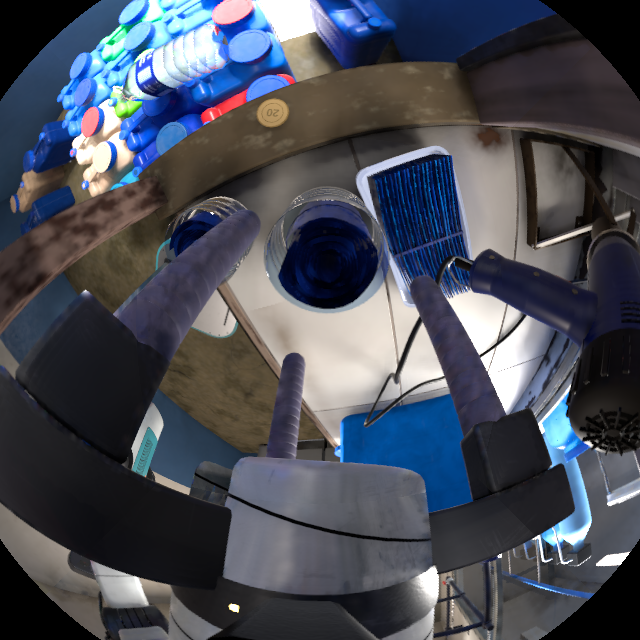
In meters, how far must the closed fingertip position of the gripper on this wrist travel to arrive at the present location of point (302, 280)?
0.037

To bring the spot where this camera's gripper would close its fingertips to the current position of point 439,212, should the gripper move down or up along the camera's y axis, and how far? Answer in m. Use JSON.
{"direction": "up", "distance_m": 0.077}

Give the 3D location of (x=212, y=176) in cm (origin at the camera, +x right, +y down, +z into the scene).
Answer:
(-9.8, -13.1, 17.0)

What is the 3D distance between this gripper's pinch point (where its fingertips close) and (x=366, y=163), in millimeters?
148

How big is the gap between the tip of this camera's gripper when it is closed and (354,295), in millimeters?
46

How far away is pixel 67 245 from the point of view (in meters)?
0.080

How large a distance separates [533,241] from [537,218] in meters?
0.033

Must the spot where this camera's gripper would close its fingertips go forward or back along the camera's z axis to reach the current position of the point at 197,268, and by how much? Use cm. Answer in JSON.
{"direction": "back", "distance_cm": 8.2}

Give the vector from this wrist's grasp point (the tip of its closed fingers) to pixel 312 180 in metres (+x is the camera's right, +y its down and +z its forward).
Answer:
(-0.009, -0.120, 0.060)

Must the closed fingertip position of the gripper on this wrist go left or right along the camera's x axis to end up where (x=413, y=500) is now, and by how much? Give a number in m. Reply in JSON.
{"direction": "right", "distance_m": 0.018}

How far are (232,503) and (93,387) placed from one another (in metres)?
0.031

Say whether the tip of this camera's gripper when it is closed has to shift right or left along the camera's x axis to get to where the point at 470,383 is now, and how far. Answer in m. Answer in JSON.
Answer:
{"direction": "right", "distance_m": 0.051}

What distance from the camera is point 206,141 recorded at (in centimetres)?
14.7

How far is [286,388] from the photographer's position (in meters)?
0.144

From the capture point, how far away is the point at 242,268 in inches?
10.46

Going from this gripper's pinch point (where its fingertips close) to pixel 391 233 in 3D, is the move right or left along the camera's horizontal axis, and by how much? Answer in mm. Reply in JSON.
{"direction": "right", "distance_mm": 61}

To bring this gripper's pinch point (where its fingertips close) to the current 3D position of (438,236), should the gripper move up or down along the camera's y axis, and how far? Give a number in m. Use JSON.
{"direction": "up", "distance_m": 0.059}

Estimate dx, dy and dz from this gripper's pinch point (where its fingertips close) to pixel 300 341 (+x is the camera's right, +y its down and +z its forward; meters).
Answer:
(-0.030, 0.047, 0.199)

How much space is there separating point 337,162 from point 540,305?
0.207m

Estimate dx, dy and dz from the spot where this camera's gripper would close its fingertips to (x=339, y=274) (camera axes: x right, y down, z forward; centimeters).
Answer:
(1.2, -1.5, 1.9)
